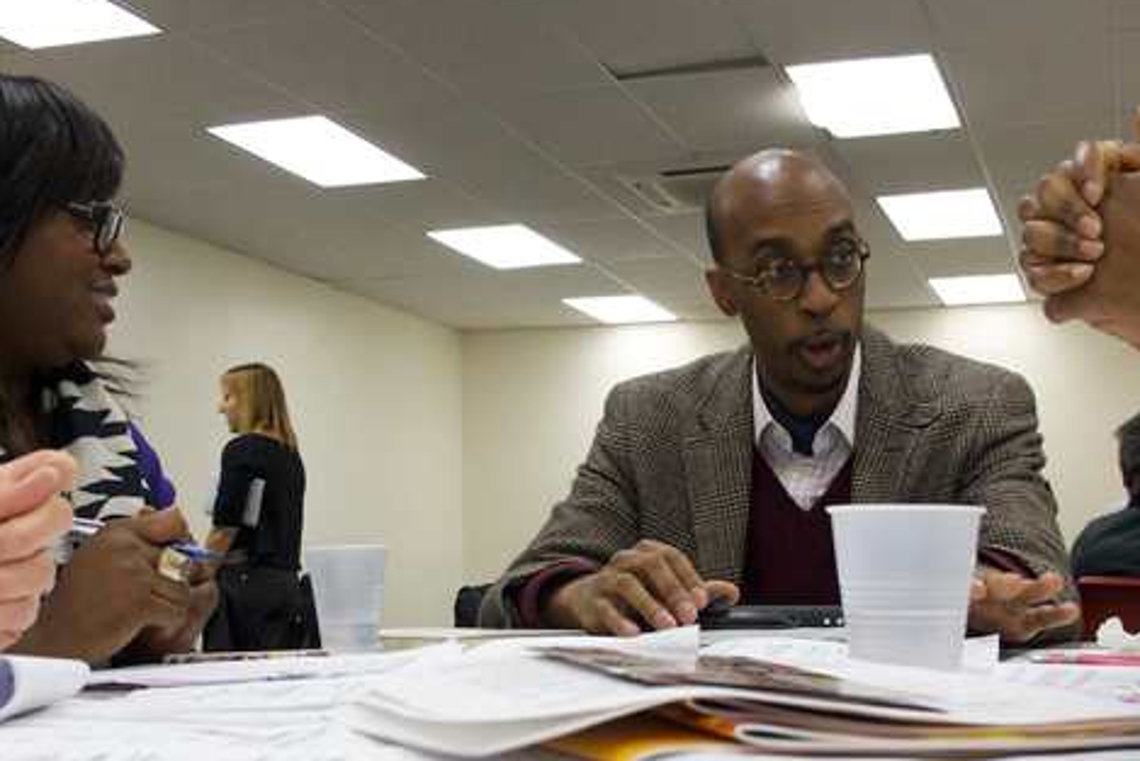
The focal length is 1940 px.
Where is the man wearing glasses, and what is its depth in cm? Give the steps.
Position in the image: (791, 443)
Edges: (494, 584), (1019, 380)
Apparent size = sqrt((1019 - 494)^2 + (584 - 380)^2) = 563 px
Real size ≈ 58.2 cm
Distance from the camera = focal length * real size / apparent size = 1940 * 58.2 / 563 = 200.5 cm
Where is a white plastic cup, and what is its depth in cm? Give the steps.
Position in the image: (905, 579)
Edges: (900, 504), (910, 664)
Apparent size = sqrt((910 - 900)^2 + (664 - 504)^2) = 160 px
Real size ≈ 10.9 cm
Distance from the camera = focal length * real size / apparent size = 1940 * 10.9 / 160 = 132.2 cm
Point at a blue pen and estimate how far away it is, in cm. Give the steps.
Position in the image: (96, 526)
Edges: (66, 533), (219, 555)
Apparent size = sqrt((219 - 66)^2 + (555 - 533)^2) = 155 px
Real size ≈ 12.9 cm
Distance from the camera = focal length * real size / apparent size = 1940 * 12.9 / 155 = 161.5 cm
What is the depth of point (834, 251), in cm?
205.6
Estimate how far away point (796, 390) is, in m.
2.03
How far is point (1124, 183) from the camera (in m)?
1.52
